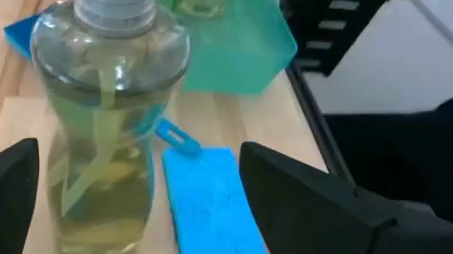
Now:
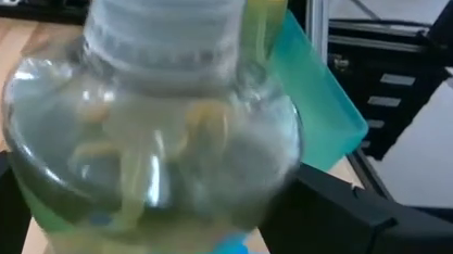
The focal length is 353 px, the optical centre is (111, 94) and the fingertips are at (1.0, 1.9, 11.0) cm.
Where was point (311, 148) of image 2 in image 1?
[254, 67]
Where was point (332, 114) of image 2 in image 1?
[274, 38]
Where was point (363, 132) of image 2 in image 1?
[294, 54]
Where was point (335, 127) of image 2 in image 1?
[275, 49]
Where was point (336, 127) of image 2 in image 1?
[275, 49]
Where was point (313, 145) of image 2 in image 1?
[255, 65]
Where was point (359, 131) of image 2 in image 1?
[290, 53]
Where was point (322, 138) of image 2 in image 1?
[263, 58]
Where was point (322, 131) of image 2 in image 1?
[264, 53]
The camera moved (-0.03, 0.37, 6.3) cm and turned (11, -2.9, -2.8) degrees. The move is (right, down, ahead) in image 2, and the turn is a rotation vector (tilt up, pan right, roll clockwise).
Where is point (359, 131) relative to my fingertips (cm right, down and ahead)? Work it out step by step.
Match in image 1: (290, 53)
Lens distortion: small
Corrected for the turn = (290, 53) rotated by (-11, 2.9, 2.8) degrees = (313, 130)
Disparity in x = 313 - 359 = -46 px
Pixels from centre = 313 - 111 = 202 px
Depth = (focal length * move right - pixels from centre * move ahead) / disparity = (353 * (-0.03) - 202 * 6.3) / (-46) = (-10.59 - 1272.6) / (-46) = -1283.19 / (-46) = 27.9 cm
Right of the camera ≈ 19.8 cm
Down from the camera ≈ 3.0 cm
Offset = (right, down, depth) - fingertips = (19.8, 3.0, 27.9) - (1.0, 1.9, 11.0) = (18.8, 1.1, 16.9) cm
Would closing now pinch that exact spot? no
